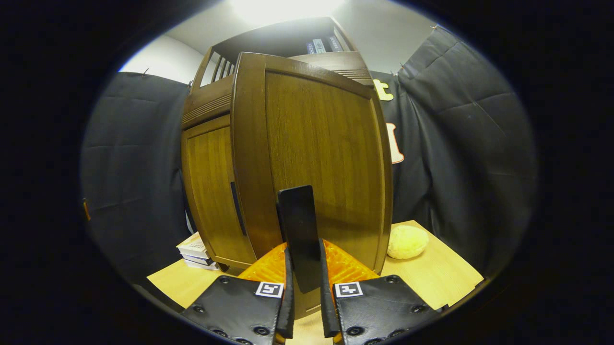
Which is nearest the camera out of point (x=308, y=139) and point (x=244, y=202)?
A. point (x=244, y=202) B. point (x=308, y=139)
A
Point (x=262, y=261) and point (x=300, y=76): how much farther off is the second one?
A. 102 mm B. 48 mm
B
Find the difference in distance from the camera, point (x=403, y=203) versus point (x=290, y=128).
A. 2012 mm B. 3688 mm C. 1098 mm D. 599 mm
D
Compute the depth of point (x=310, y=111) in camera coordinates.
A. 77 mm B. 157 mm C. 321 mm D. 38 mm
B
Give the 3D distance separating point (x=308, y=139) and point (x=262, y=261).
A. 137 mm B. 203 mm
A
